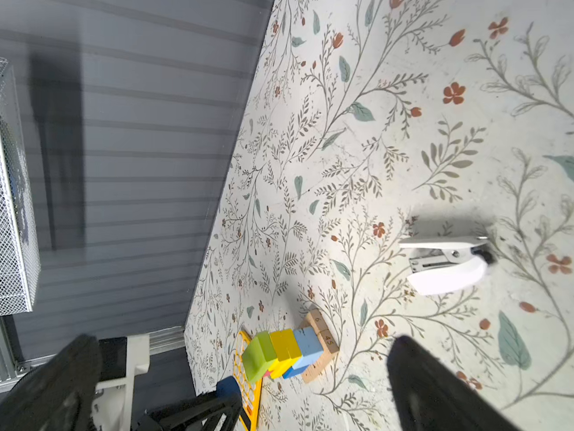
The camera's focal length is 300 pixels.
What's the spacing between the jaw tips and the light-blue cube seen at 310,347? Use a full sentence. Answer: The straight-line distance between the gripper tips and the light-blue cube seen at 310,347 is 11.4 in.
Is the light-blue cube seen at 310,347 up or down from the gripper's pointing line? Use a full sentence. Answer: In the tool frame, the vertical direction toward the light-blue cube seen at 310,347 is down.
